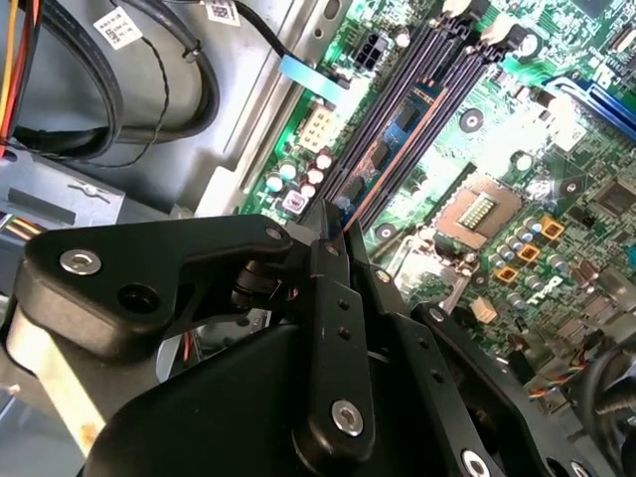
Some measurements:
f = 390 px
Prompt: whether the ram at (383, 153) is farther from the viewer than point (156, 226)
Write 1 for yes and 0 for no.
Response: 1

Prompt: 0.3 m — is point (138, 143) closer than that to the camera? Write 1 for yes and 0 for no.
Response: 1

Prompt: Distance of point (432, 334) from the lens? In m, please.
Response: Estimated at 0.099 m.

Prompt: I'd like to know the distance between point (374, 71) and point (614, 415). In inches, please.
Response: My estimate is 8.7 in.

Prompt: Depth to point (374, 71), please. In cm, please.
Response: I'd estimate 18.1 cm.

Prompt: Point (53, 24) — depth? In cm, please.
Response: Roughly 14.5 cm from the viewpoint.

